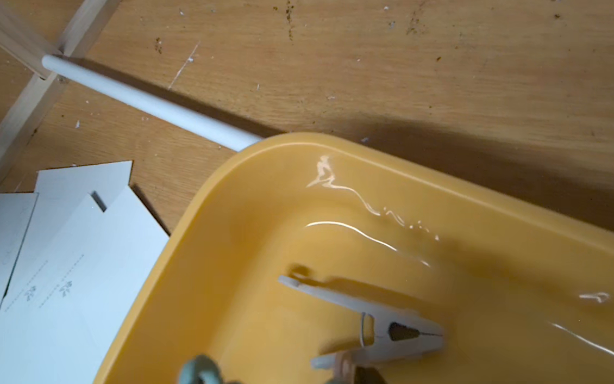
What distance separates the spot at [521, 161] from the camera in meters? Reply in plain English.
The camera is 0.188 m from the spot at [521, 161].
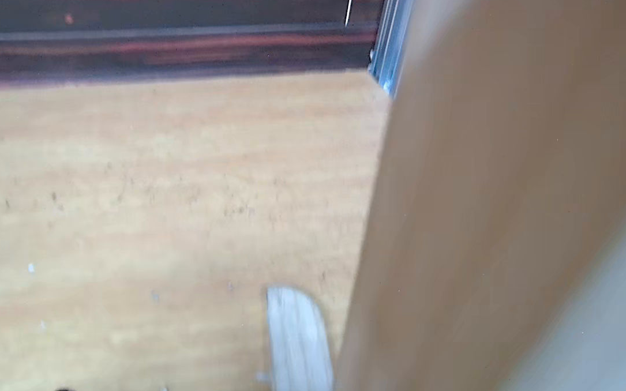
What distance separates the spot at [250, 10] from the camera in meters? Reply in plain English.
The camera is 0.433 m from the spot at [250, 10].
